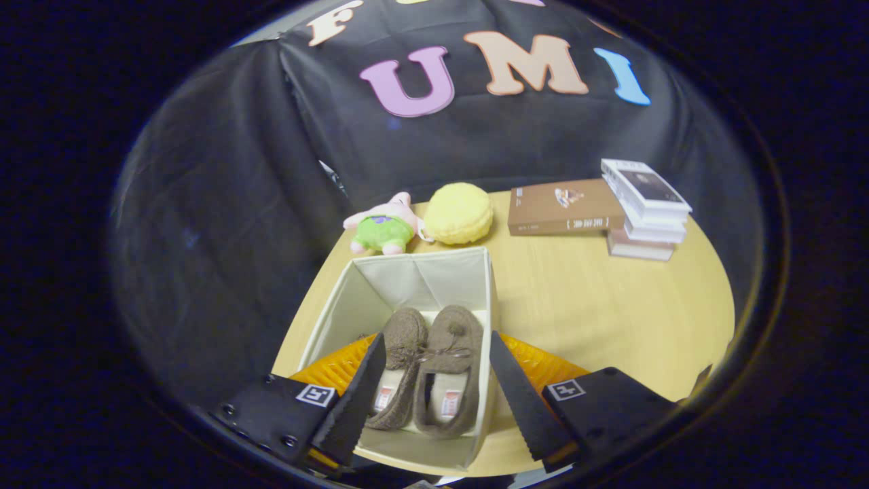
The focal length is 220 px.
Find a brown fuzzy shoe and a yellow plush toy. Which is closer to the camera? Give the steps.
Brown fuzzy shoe: pixel (448, 377), depth ≈ 26.9 cm
Yellow plush toy: pixel (459, 212), depth ≈ 46.4 cm
Depths: 26.9 < 46.4
Answer: brown fuzzy shoe
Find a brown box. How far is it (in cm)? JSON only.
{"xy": [574, 206], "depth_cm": 43.1}
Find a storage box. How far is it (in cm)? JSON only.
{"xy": [426, 280], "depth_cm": 31.4}
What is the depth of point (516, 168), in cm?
69.9
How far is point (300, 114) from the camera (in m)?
0.577
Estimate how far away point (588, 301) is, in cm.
33.3
